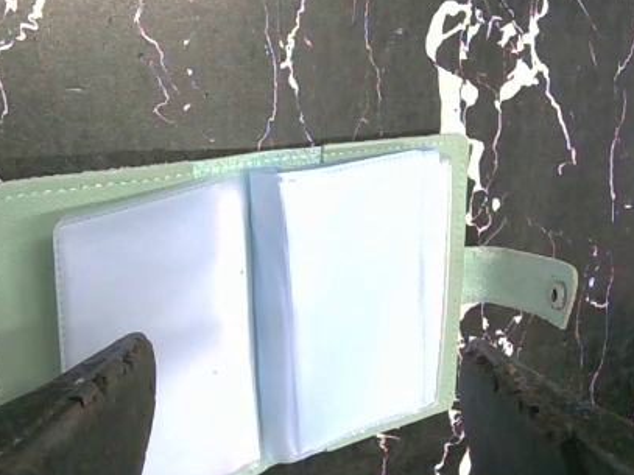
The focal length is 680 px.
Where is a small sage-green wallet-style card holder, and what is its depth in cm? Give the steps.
Position in the image: (292, 273)
Endpoints: (252, 154), (297, 458)
Size in the image = √((297 - 252)² + (458 - 154)²) = 307 px
Physical size ≈ 9.7 cm
Distance from the camera = focal length × physical size / size in the image = 680 × 9.7 / 307 = 21.5 cm
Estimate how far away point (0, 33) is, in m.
0.15
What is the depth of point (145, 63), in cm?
17.3
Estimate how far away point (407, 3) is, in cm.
20.9
